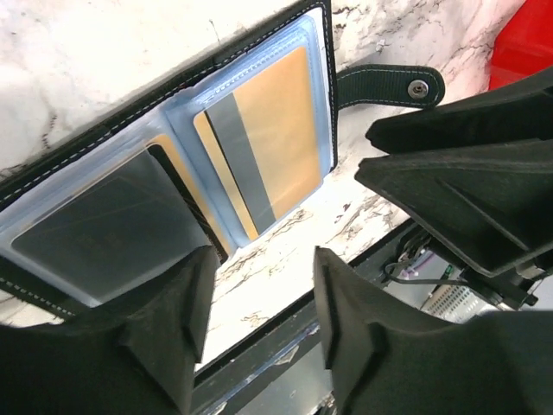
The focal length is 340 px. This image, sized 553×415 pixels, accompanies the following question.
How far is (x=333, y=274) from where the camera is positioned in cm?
10.7

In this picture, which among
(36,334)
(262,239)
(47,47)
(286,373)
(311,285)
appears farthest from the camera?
(286,373)

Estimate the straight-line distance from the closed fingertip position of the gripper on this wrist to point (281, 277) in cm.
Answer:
11.8

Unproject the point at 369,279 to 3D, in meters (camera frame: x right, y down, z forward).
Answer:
(0.118, 0.089, 0.443)

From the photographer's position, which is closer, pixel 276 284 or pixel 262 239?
pixel 262 239

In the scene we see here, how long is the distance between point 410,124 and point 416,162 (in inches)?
1.38

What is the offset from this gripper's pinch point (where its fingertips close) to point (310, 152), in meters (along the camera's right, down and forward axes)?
(0.023, -0.049, 0.025)

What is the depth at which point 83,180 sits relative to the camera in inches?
4.14

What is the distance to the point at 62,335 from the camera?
4.4 cm

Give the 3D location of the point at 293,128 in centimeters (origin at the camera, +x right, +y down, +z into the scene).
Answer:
(0.6, -3.8, 15.5)

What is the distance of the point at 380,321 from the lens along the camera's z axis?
7.0 centimetres

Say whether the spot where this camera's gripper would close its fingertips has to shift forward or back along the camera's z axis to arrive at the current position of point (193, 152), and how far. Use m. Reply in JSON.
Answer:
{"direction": "back", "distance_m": 0.023}

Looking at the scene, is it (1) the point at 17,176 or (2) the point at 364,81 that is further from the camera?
(2) the point at 364,81

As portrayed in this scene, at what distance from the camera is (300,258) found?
264 millimetres

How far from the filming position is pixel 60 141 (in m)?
0.10

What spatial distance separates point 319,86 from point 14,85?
0.366 feet

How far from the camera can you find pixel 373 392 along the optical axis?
0.211 ft

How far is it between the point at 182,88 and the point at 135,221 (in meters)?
0.05

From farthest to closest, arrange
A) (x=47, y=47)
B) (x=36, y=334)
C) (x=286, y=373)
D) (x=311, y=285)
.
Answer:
(x=286, y=373) → (x=311, y=285) → (x=47, y=47) → (x=36, y=334)

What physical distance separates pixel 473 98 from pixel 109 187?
0.17 meters

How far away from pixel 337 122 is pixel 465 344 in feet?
0.51

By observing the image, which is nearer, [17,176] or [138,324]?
[138,324]

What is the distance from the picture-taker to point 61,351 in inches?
1.83

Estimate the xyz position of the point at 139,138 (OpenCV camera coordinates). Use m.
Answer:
(-0.046, -0.024, 0.112)

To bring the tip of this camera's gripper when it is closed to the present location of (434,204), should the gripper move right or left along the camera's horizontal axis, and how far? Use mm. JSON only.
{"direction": "right", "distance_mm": 80}

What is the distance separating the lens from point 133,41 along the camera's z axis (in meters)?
0.10

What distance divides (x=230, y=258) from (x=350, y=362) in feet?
0.36
